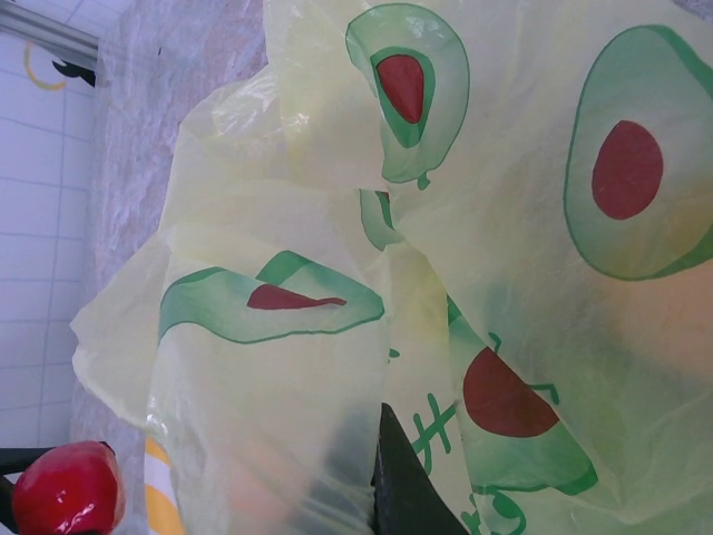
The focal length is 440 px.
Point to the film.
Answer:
(279, 367)

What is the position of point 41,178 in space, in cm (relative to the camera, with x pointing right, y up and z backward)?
(-51.4, 14.4, -69.4)

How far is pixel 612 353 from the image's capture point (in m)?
0.175

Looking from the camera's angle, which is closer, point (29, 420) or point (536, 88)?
point (536, 88)

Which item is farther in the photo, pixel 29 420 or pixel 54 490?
pixel 29 420

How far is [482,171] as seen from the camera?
0.215 meters

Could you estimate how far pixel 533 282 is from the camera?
0.645 feet

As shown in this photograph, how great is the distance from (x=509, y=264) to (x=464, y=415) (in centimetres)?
7.6

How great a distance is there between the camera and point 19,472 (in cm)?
24.2

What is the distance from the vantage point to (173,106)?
480mm

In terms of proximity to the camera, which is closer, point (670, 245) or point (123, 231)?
point (670, 245)

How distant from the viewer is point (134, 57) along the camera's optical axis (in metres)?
0.574

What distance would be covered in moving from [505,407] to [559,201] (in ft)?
0.317

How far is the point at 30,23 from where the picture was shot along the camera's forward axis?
661 millimetres

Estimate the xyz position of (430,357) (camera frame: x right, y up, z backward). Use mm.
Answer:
(34, -44, -214)

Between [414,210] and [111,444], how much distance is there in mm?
533

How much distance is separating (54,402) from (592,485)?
0.804 metres

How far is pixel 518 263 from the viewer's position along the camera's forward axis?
7.93 inches
